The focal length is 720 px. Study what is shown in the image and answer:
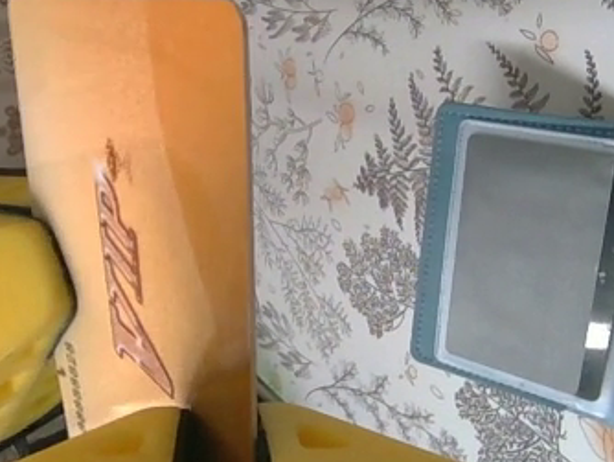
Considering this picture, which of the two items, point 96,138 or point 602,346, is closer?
point 96,138

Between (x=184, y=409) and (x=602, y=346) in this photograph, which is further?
(x=602, y=346)

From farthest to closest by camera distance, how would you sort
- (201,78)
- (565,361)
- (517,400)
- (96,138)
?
(517,400) > (565,361) > (96,138) > (201,78)

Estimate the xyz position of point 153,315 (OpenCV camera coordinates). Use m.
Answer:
(-0.020, 0.011, 0.095)

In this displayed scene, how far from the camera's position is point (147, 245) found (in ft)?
0.300

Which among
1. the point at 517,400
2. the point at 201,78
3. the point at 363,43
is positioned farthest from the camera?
the point at 363,43

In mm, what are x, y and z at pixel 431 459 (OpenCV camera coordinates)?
(12, 23, 78)

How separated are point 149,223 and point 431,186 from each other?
0.639 feet

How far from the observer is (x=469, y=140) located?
0.850ft

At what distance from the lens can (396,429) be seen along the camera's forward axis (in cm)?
37.7

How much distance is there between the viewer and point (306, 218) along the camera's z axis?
0.417 meters

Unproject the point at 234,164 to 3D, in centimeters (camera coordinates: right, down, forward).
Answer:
(-0.8, -0.7, 7.4)

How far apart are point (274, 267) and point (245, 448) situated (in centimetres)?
37.3

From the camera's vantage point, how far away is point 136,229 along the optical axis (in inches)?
3.65

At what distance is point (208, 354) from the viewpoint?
8.6cm

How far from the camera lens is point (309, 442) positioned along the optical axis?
83mm

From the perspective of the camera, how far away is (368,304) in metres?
0.380

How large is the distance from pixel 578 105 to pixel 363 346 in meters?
0.180

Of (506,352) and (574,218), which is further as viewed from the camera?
(506,352)

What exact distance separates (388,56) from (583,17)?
0.336 feet

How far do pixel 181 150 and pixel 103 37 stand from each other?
0.81 inches

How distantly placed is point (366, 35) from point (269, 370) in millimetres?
236

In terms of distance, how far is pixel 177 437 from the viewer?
0.082 metres
